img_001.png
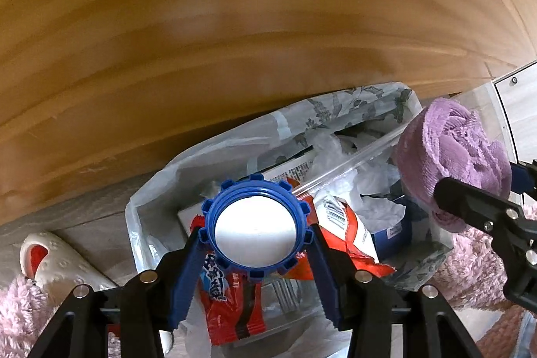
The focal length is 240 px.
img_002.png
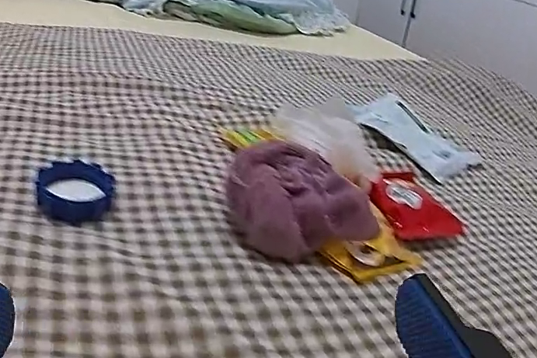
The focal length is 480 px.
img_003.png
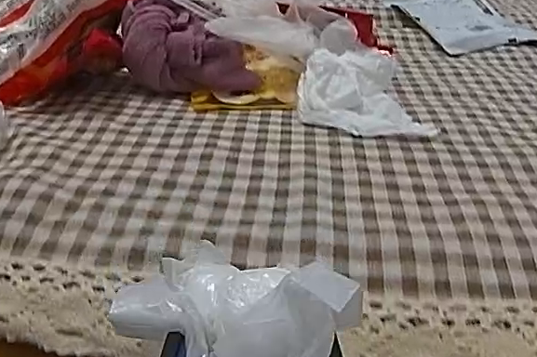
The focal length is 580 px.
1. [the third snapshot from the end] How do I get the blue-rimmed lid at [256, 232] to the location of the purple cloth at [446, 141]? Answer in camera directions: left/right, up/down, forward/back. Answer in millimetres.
Right by 103 mm; up by 46 mm; back by 15 mm.
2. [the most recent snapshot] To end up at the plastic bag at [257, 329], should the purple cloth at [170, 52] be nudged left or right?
Right.
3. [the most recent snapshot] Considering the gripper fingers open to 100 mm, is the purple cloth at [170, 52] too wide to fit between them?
No.
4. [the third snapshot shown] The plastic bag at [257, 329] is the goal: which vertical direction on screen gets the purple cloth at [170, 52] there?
Down.
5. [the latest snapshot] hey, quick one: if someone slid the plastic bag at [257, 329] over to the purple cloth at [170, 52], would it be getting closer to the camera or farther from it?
Farther.
